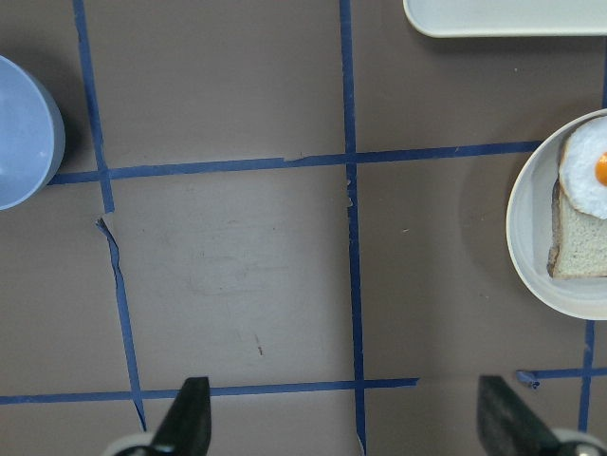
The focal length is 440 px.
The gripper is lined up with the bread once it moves twenty-four centimetres to the right and one centimetre up.
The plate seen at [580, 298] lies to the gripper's right.
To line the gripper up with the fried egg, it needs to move twenty-three centimetres to the right.
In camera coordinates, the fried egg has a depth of thirty-nine centimetres.
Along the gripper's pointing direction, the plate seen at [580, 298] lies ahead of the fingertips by twenty-eight centimetres.
